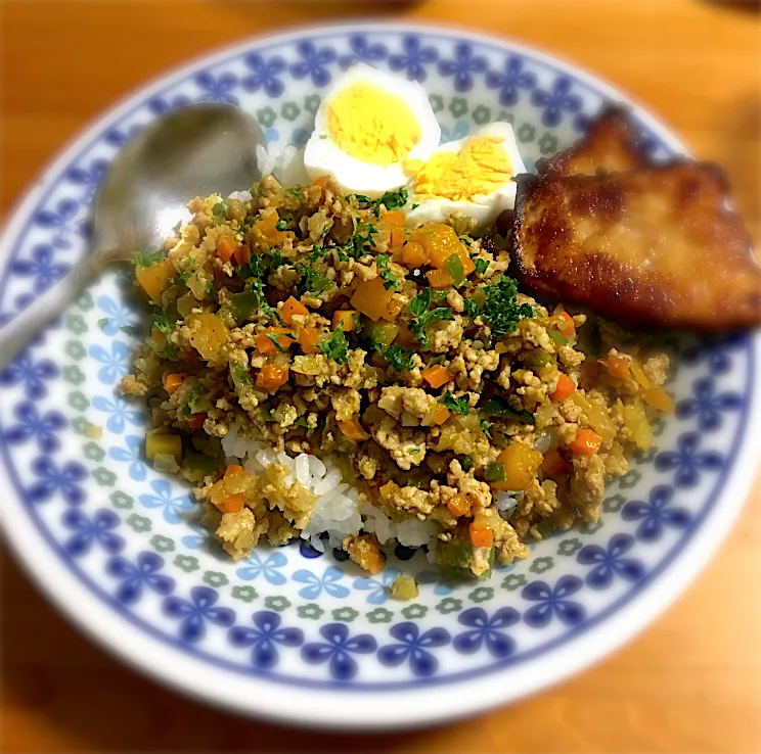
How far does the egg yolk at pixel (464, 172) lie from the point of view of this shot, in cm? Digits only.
30
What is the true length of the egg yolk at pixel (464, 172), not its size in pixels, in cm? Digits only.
3
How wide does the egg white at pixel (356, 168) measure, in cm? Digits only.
4
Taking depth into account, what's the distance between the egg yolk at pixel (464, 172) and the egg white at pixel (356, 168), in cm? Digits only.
3
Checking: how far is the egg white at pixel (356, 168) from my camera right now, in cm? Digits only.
31
